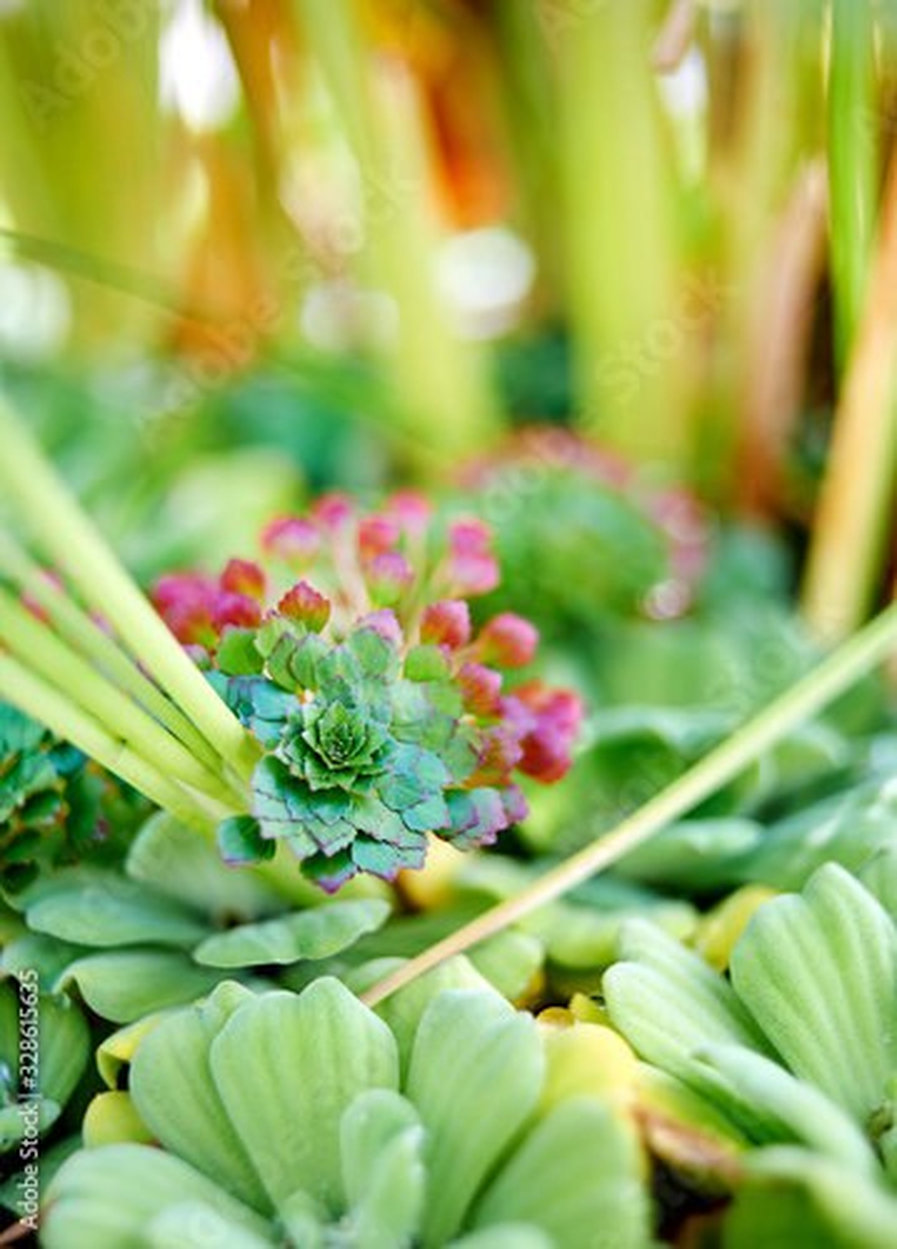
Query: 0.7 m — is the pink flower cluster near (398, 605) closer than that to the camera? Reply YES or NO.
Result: YES
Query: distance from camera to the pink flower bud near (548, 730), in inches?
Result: approx. 15.9 in
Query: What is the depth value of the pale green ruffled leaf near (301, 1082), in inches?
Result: approx. 14.3 in
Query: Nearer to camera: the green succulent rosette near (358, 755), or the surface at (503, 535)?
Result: the green succulent rosette near (358, 755)
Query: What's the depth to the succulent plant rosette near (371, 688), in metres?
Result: approx. 0.375 m
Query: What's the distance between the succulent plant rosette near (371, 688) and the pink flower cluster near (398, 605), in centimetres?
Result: approx. 6.1 cm
